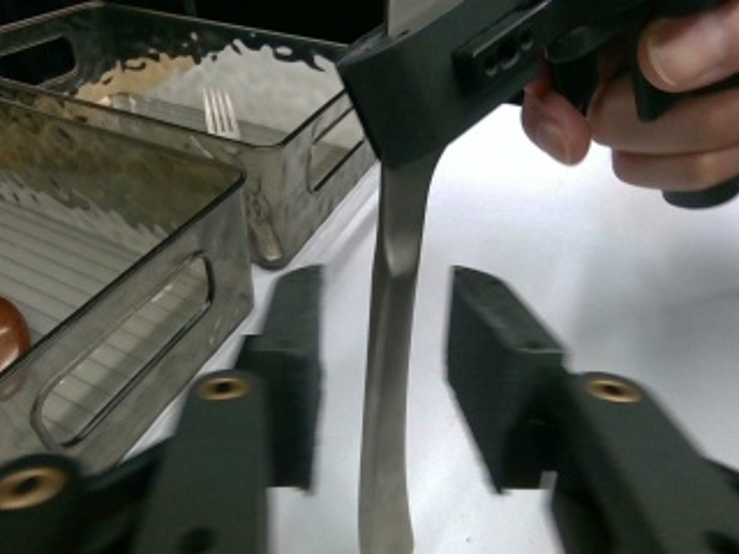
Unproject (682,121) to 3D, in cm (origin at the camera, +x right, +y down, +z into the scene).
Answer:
(9.0, -4.5, 14.9)

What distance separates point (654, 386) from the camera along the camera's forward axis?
0.24 m

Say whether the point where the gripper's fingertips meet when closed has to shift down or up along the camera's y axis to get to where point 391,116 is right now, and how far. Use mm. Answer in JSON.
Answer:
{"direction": "up", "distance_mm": 39}

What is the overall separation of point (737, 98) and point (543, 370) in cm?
12.7

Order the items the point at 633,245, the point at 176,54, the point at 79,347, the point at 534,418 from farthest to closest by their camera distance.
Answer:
1. the point at 176,54
2. the point at 633,245
3. the point at 79,347
4. the point at 534,418

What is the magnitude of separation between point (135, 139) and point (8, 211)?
139 mm

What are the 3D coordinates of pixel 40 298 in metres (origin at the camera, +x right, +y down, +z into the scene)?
(-0.169, 0.011, 0.247)

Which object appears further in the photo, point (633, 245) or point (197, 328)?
point (633, 245)

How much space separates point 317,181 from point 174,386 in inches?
5.48

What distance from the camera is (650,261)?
12.19 inches

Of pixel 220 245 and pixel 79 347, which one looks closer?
pixel 79 347

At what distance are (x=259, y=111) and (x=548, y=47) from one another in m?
0.32

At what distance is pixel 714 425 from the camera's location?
0.23 m

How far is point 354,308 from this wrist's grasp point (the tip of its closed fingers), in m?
0.15

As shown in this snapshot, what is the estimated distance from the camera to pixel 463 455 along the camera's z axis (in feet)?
0.68

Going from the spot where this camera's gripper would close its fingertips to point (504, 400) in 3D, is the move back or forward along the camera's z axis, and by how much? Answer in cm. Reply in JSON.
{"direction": "back", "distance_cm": 4.5}

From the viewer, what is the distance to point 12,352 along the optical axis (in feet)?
0.69

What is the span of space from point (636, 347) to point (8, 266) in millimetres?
334

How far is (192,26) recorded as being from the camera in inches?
14.81

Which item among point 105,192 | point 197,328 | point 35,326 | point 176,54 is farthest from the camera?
point 176,54

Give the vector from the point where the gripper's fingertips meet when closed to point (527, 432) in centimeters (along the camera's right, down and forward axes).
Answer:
(1.8, 1.4, -4.5)

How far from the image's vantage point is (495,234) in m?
0.32

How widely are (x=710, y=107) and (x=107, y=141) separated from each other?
0.24m

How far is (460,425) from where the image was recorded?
21.6 centimetres

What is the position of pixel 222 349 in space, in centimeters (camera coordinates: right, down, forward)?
(-7.0, 3.4, 23.4)

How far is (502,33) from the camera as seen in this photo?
100mm
